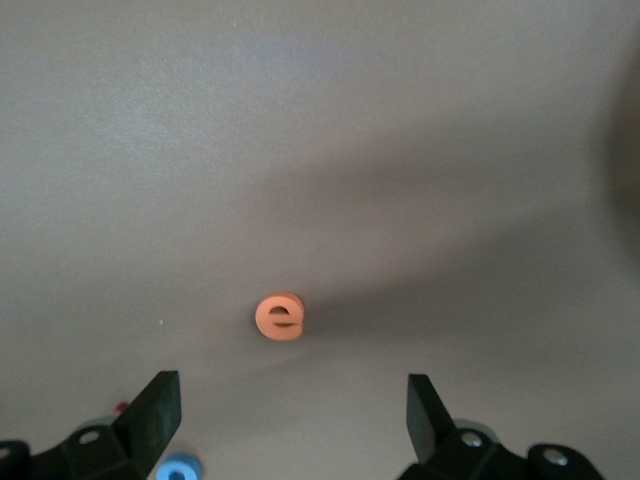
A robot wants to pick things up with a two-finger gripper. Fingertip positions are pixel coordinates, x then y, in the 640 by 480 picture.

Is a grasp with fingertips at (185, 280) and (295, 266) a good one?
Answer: No

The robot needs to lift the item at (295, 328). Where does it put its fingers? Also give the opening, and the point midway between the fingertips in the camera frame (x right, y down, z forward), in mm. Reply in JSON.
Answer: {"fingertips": [[238, 302], [323, 324]], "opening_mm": 47, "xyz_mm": [-22, 39, 210]}

